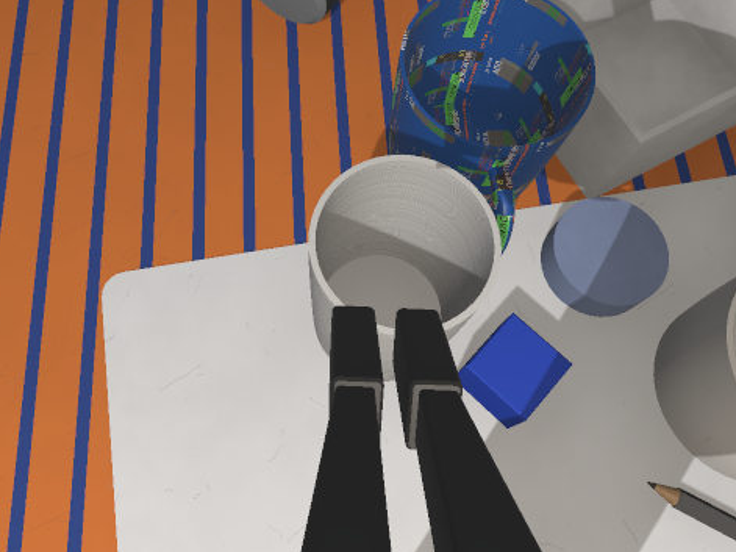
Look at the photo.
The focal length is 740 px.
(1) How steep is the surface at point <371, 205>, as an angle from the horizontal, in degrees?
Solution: 89 degrees
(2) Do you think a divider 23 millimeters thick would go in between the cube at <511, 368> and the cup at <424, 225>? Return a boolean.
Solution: false
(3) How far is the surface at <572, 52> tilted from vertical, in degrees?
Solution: 0 degrees
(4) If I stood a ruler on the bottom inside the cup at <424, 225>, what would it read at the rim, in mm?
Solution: 115 millimeters
